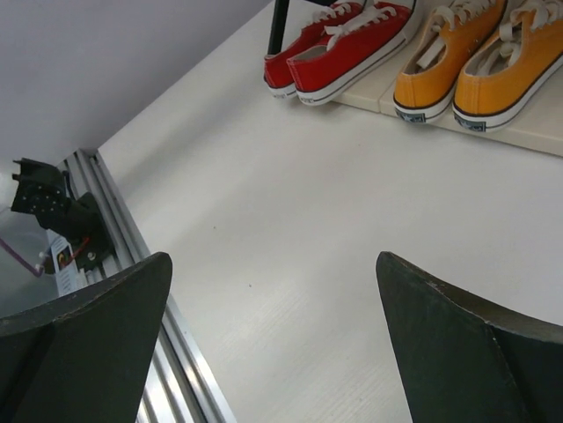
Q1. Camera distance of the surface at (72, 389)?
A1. Approximately 7.8 cm

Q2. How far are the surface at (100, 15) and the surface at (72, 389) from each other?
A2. Approximately 85.5 cm

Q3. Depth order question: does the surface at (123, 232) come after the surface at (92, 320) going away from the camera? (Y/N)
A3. Y

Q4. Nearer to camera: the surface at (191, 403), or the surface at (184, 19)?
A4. The surface at (191, 403)

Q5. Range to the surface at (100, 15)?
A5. Approximately 71.8 cm

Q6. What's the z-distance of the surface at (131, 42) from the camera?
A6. Approximately 77.5 cm

